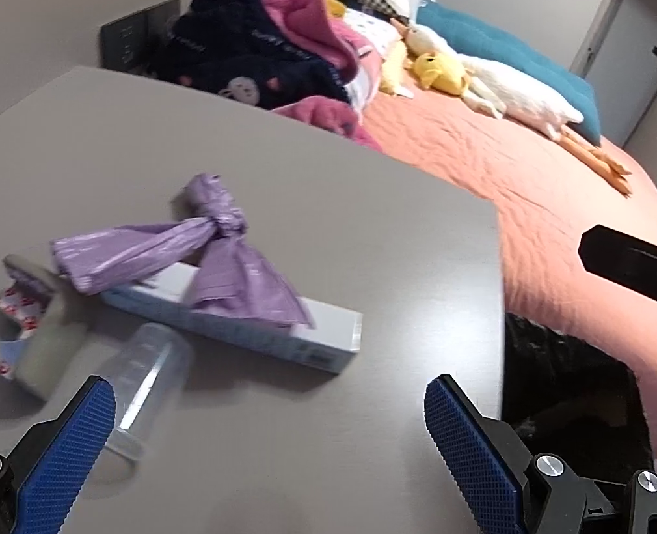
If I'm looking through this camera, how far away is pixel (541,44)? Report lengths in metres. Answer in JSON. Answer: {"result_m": 2.219}
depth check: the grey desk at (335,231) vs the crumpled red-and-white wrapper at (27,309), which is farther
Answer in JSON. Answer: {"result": "grey desk"}
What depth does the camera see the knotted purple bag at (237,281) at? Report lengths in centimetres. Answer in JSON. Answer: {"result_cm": 18.9}
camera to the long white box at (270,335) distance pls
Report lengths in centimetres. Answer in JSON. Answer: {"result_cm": 19.9}
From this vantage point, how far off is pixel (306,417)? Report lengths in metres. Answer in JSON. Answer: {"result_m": 0.199}
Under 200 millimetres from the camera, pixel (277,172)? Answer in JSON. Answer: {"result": false}
